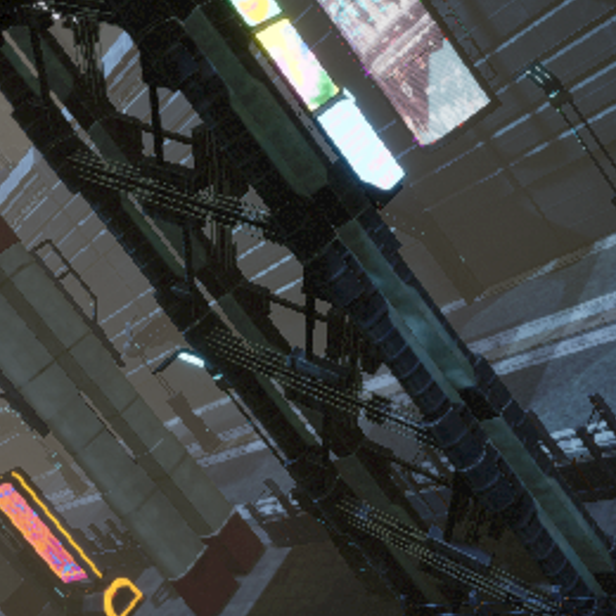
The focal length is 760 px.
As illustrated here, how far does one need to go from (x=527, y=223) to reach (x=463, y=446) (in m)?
14.8

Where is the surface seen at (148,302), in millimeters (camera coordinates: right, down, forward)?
(-7176, -329, 32957)

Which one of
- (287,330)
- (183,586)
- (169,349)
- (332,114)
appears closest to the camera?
(332,114)

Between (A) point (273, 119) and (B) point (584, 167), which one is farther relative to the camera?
(B) point (584, 167)

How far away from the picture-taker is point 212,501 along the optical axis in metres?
17.5

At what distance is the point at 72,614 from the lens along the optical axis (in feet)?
67.7

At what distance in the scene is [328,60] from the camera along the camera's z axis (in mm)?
22236

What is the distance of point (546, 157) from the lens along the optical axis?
20.7 m

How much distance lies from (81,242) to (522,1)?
2142cm

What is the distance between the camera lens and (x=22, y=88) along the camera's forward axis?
954 centimetres

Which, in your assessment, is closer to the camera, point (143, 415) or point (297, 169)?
point (297, 169)

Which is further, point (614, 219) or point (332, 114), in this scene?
point (614, 219)

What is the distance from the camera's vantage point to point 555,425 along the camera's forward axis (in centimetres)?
1480

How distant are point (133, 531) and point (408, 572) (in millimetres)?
7430

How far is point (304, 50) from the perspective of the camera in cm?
955

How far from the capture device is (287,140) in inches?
344

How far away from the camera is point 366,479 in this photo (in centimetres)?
1140

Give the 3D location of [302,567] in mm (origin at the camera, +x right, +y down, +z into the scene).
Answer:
(-207, 5426, 16267)

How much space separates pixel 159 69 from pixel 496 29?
14.2 meters

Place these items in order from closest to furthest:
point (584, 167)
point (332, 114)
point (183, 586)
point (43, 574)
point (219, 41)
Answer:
1. point (219, 41)
2. point (332, 114)
3. point (183, 586)
4. point (584, 167)
5. point (43, 574)

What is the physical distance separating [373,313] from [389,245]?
3.30 ft

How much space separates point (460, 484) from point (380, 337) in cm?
213

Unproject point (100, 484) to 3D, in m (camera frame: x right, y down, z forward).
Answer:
(-4.51, 3.75, 16.13)
